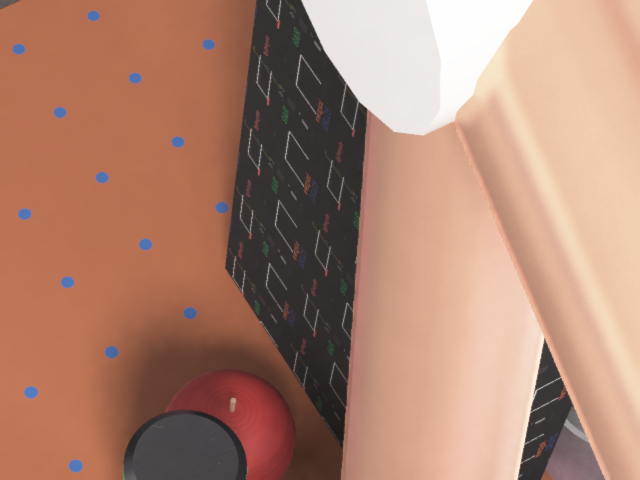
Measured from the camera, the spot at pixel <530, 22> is 58 cm away.
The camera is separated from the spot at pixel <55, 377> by 120 cm.
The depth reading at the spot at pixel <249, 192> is 115 cm.
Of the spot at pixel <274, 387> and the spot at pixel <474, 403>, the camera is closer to the spot at pixel <474, 403>.
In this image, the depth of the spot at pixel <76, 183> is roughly 125 cm.
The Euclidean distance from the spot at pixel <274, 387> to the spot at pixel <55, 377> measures 12 cm.
